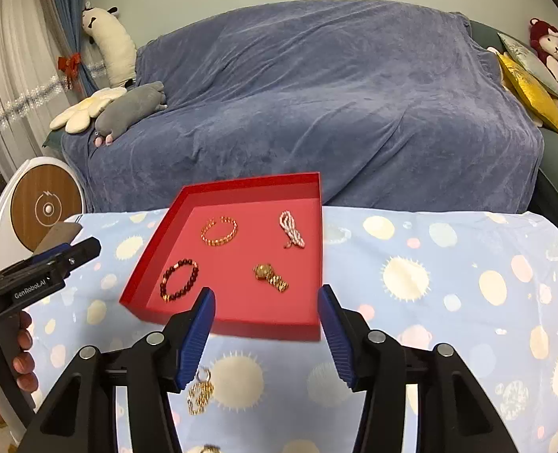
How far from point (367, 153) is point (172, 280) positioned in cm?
64.1

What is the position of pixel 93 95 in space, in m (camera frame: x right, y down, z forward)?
(-1.132, -0.819, 1.016)

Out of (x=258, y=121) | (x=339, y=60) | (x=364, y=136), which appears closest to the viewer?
(x=364, y=136)

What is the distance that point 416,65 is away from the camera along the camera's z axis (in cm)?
78.6

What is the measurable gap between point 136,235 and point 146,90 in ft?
3.46

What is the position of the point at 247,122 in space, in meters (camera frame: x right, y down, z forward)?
(-0.101, -0.347, 0.755)

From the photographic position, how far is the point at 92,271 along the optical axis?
13.92 inches

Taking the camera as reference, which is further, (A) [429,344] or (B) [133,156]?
(B) [133,156]

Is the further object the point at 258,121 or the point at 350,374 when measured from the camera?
the point at 258,121

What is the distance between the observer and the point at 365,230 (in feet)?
1.10

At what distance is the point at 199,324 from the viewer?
90 mm

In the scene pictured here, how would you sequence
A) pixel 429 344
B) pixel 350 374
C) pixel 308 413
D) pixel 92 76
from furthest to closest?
pixel 92 76
pixel 429 344
pixel 308 413
pixel 350 374

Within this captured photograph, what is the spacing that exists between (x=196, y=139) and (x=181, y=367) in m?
0.86

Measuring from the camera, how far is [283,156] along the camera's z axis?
76.0 centimetres

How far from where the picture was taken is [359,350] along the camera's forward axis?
7.3 centimetres

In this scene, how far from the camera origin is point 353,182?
0.75 metres

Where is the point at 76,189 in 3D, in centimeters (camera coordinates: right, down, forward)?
(-105.7, -20.0, 94.5)

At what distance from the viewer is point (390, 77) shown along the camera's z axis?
0.81m

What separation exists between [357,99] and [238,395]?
0.87 metres

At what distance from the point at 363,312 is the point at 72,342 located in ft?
1.39

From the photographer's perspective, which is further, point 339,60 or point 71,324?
point 339,60

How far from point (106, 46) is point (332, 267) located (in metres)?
2.04

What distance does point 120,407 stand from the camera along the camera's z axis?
18.2 centimetres
